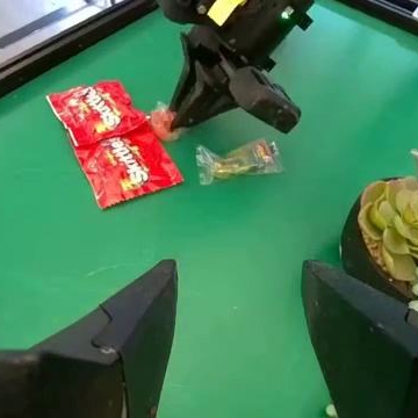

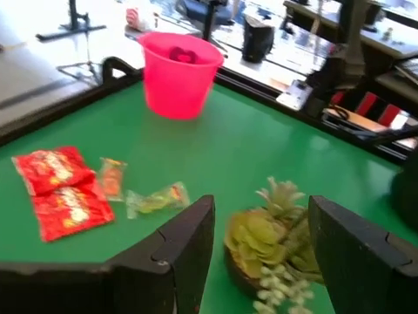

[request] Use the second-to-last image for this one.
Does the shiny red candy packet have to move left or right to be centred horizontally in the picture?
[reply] Right
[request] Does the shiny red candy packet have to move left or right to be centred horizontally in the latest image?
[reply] Right
